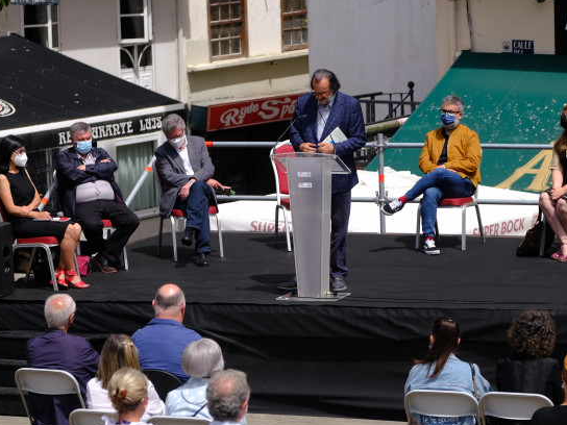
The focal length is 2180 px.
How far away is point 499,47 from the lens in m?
28.2

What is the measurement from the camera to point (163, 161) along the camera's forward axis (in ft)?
58.9

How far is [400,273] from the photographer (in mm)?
16795

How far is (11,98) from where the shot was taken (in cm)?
2949

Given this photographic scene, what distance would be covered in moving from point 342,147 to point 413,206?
5746 millimetres

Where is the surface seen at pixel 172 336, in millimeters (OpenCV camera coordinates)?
(-662, 743, 13010)

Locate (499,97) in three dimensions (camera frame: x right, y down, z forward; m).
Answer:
(2.69, -1.44, 27.14)

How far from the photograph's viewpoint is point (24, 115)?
1137 inches

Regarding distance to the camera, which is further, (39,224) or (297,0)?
(297,0)

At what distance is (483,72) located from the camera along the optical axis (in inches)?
1100

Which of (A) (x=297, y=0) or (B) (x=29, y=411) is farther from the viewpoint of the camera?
(A) (x=297, y=0)

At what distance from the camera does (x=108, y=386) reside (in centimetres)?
1023

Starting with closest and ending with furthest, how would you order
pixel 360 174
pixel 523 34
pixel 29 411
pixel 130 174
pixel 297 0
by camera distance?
pixel 29 411 → pixel 360 174 → pixel 523 34 → pixel 130 174 → pixel 297 0

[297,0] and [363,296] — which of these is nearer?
[363,296]

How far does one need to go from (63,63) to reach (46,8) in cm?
340

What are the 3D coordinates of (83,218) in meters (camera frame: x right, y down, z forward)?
(-1.55, 0.04, 16.93)

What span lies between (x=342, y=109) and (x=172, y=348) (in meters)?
3.16

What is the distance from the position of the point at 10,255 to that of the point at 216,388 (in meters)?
7.58

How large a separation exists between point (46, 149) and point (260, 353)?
46.6 feet

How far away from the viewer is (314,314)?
1518 cm

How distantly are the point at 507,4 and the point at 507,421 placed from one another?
56.3 ft

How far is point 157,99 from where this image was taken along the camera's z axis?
3290 cm

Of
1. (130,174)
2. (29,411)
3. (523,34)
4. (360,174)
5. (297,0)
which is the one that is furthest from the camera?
(297,0)
